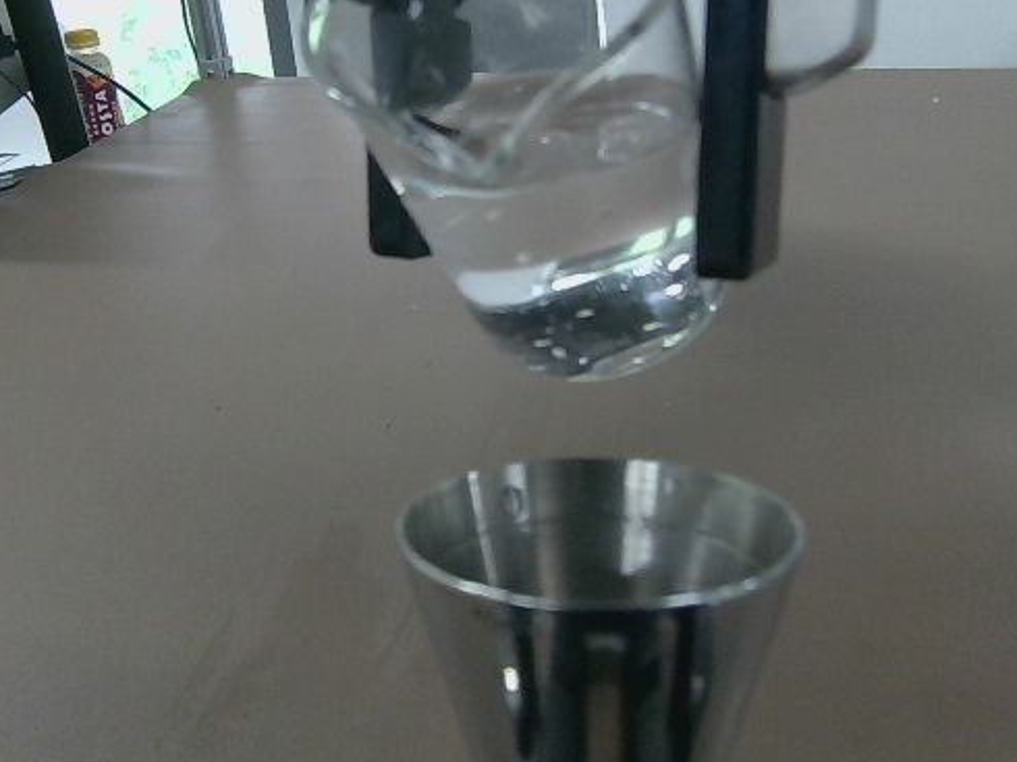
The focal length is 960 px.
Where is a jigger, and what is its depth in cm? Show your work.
Location: (602, 706)
Opposite edges: (432, 644), (768, 644)
Span in pixels = 768 - 432 = 336 px
Physical span ~ 3.7 cm
Depth = focal length * physical span / span in pixels = 960 * 3.7 / 336 = 10.6 cm
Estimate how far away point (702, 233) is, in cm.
12.6
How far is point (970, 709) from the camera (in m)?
0.316
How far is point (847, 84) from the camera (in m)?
1.064
